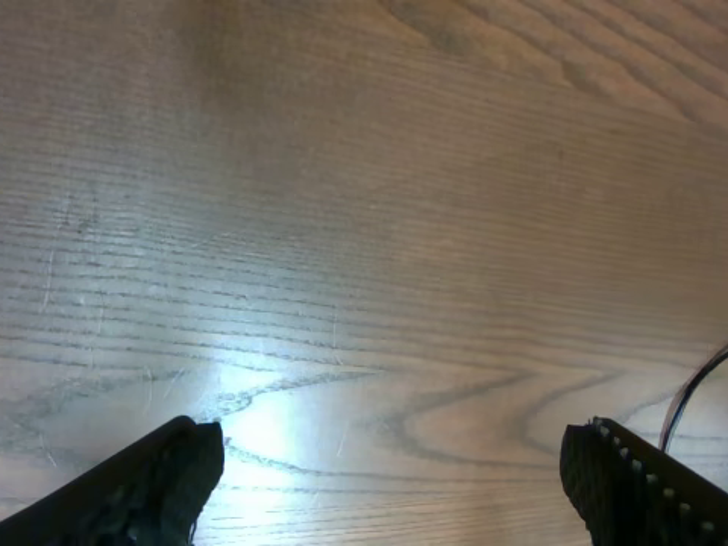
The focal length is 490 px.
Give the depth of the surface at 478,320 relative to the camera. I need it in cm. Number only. 30.3
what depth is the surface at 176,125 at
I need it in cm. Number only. 22.2
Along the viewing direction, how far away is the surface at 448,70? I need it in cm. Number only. 24.7
